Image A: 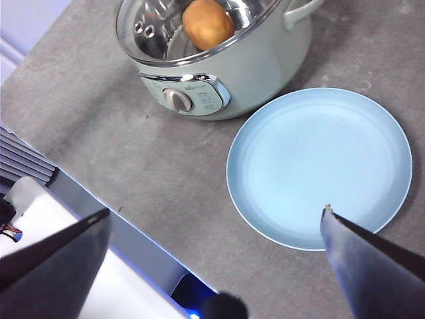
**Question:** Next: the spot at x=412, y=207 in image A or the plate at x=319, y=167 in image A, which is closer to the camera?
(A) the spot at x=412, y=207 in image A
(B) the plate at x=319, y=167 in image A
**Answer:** (A) the spot at x=412, y=207 in image A

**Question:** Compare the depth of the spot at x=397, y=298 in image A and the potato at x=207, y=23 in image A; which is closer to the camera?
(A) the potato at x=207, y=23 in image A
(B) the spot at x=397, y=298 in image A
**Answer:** (B) the spot at x=397, y=298 in image A

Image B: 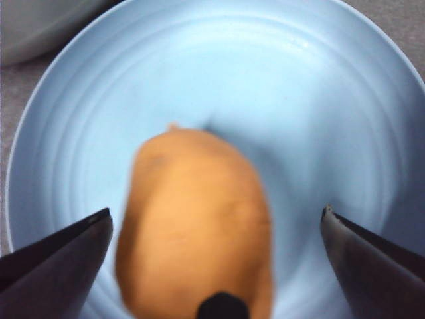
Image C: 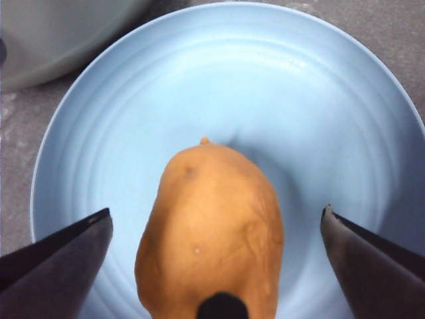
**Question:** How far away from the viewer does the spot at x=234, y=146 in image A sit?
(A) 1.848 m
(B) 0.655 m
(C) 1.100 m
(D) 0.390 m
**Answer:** (D) 0.390 m

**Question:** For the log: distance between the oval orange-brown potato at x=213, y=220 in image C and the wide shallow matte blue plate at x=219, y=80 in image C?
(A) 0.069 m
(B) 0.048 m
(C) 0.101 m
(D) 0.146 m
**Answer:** (C) 0.101 m

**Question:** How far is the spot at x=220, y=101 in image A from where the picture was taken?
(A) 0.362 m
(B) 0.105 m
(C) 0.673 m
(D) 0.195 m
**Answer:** (A) 0.362 m

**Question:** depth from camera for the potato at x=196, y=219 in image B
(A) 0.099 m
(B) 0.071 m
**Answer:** (A) 0.099 m

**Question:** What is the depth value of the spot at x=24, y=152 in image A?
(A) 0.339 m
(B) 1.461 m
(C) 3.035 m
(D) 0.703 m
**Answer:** (B) 1.461 m

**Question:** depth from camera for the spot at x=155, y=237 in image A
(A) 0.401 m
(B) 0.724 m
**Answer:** (A) 0.401 m

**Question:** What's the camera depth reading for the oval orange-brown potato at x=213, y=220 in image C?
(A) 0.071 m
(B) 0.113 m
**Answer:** (B) 0.113 m

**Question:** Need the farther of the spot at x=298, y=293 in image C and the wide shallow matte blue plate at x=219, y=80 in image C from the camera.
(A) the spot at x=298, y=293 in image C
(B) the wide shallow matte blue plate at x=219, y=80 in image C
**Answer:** (B) the wide shallow matte blue plate at x=219, y=80 in image C

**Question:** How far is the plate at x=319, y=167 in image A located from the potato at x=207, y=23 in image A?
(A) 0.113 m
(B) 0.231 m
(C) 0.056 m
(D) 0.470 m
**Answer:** (B) 0.231 m

